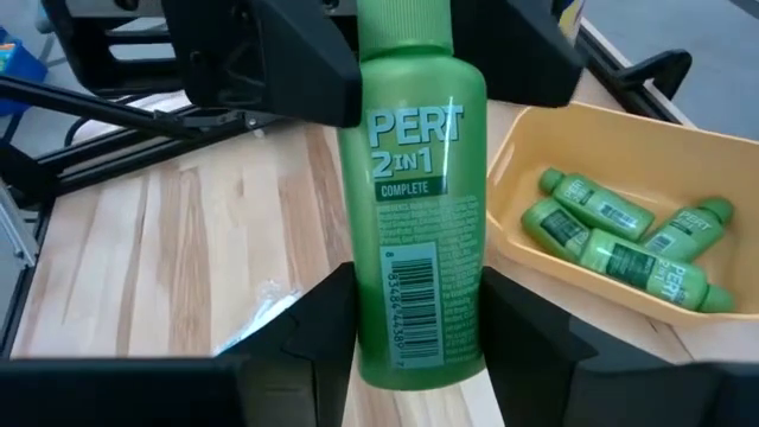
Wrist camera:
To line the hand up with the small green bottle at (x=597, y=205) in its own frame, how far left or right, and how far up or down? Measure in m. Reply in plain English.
You'd move 0.184m to the right and 0.058m down.
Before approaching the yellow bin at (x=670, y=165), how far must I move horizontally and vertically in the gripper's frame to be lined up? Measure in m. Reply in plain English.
It's 0.241m to the right and 0.021m down.
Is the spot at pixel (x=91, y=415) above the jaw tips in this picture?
No.
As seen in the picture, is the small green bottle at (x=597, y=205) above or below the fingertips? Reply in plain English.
The small green bottle at (x=597, y=205) appears above the fingertips in the picture.
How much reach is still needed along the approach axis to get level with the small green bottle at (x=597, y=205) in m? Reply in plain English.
0.231m ahead.
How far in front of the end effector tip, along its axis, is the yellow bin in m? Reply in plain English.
Around 0.232m forward.
